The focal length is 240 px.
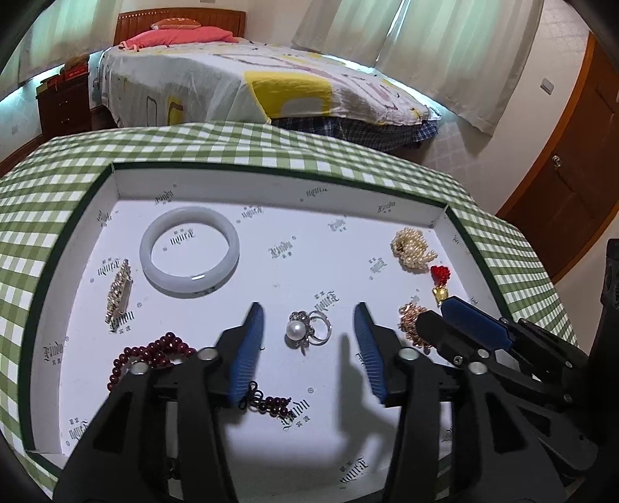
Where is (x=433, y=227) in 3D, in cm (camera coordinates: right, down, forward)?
(14.3, -2.6, 24.9)

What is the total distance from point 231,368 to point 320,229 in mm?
140

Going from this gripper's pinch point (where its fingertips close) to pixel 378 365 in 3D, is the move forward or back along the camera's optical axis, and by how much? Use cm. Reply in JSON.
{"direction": "back", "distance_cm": 5.2}

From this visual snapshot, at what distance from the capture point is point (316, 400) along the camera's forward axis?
0.358 feet

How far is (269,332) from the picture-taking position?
0.422 feet

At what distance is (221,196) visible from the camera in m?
0.179

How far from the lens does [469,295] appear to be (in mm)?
194

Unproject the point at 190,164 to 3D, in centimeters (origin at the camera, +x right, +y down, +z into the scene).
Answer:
(-9.1, -6.5, 15.7)

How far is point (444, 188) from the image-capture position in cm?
41.3

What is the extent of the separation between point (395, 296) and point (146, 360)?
17.0 cm

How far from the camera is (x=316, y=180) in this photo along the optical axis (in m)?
0.189

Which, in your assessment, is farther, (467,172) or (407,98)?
(467,172)

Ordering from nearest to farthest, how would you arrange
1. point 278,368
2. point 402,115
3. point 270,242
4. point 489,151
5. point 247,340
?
point 247,340 < point 278,368 < point 270,242 < point 402,115 < point 489,151

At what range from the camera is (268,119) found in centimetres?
34.0

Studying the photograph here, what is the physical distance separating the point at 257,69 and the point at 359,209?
33.3 centimetres

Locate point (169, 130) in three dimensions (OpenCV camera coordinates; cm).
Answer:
(-18.6, -15.7, 24.7)

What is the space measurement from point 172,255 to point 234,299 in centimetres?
5.3

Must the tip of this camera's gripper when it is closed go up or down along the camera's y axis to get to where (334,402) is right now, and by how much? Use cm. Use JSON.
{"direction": "down", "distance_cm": 4.9}

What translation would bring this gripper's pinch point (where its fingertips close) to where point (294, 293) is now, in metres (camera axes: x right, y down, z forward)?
(-0.009, -0.007, 0.019)

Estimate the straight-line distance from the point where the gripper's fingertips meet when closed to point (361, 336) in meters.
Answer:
0.036

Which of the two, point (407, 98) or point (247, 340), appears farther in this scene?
point (407, 98)

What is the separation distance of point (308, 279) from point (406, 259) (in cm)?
8.7

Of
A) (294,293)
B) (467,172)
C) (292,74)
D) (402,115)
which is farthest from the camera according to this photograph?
(467,172)

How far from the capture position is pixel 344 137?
0.573 metres

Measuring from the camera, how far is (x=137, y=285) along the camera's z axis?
11.9 cm

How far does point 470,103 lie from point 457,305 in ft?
5.084

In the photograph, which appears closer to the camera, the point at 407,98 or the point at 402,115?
the point at 402,115
